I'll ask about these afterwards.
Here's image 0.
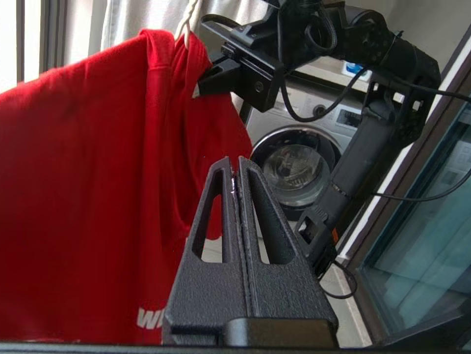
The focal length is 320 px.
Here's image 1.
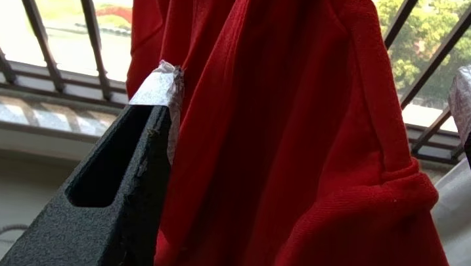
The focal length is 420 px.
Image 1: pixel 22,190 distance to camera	136 centimeters
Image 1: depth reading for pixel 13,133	129 centimeters
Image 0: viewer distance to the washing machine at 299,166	159 centimeters
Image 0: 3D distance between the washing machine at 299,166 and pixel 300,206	19 centimeters
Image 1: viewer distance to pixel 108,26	101 centimeters
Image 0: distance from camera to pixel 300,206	156 centimeters
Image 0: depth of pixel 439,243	146 centimeters
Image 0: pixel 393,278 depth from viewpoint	166 centimeters
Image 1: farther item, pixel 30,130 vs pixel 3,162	pixel 3,162
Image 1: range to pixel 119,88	117 centimeters
